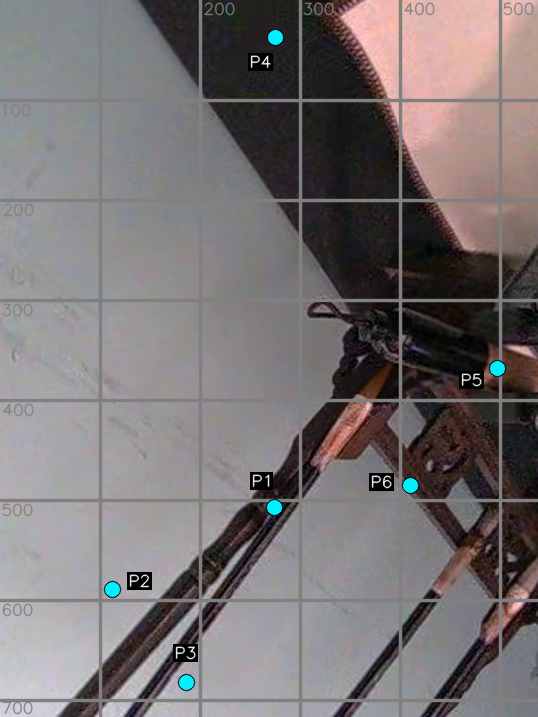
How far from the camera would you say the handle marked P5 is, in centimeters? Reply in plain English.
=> The estimated depth of the handle marked P5 from the camera is 14.8 centimetres.
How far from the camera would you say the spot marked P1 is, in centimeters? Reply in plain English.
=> Relative to the camera, the spot marked P1 sits at a depth of 26.4 centimetres.
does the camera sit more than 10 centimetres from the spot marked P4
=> yes
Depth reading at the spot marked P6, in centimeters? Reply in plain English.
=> From the lens, the spot marked P6 is about 32.6 centimetres away.
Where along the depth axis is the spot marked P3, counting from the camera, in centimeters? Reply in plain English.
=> The photo places the spot marked P3 at a depth of 47.6 centimetres.
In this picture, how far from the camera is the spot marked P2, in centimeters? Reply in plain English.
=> The estimated depth of the spot marked P2 from the camera is 42.3 centimetres.
